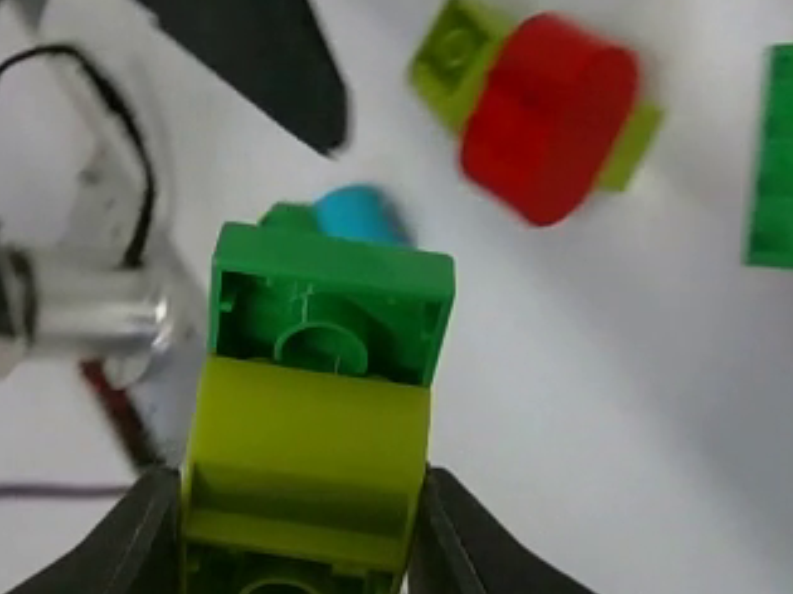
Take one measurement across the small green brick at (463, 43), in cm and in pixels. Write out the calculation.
Actual size ≈ 4.3 cm
Edges: (431, 107), (484, 4)
Apparent size = √((484 − 431)² + (107 − 4)²) = 116 px
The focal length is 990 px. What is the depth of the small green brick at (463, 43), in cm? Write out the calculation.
Distance from the camera = focal length × actual size / apparent size = 990 × 4.3 / 116 = 36.7 cm
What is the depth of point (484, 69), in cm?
37.1
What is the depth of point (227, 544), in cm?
13.4
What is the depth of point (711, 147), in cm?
32.2
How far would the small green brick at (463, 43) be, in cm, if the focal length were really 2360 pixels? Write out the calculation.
Distance from the camera = focal length × actual size / apparent size = 2360 × 4.3 / 116 = 87.5 cm
